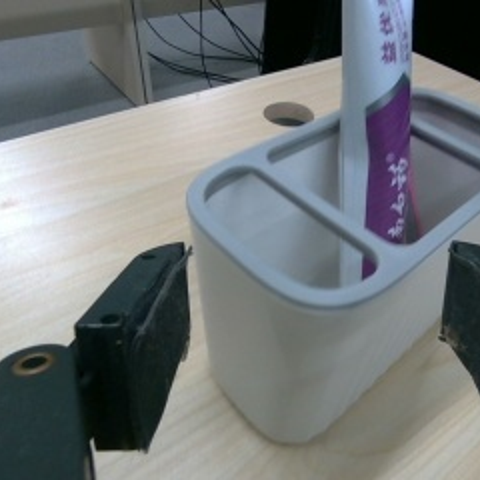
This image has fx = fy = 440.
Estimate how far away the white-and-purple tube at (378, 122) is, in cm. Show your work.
Real size ≈ 2.8 cm
Endpoints: (341, 122), (409, 122)
Apparent size = 409 − 341 = 68 px
Depth = focal length × real size / apparent size = 440 × 2.8 / 68 = 18.1 cm
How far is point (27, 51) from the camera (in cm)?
193.8
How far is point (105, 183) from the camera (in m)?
0.324
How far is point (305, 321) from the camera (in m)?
0.123
